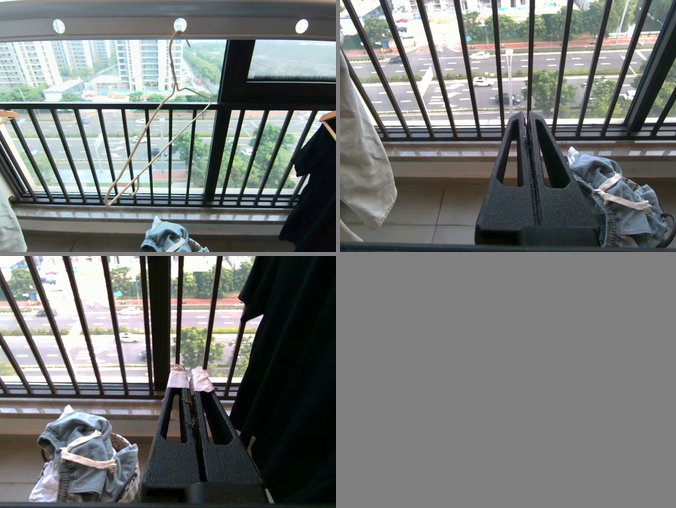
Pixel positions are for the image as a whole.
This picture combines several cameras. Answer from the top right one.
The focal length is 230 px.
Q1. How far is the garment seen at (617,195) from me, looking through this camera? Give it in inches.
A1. Its depth is about 31.2 inches.

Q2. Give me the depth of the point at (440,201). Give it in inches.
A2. 51.3 inches from the camera.

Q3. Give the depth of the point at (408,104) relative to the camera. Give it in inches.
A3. Its depth is about 44.1 inches.

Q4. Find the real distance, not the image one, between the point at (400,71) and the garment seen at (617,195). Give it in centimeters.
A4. Looks like 99.0 centimeters.

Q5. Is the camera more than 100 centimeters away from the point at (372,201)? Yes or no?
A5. No

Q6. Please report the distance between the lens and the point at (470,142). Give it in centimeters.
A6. It's 123.5 centimeters away.

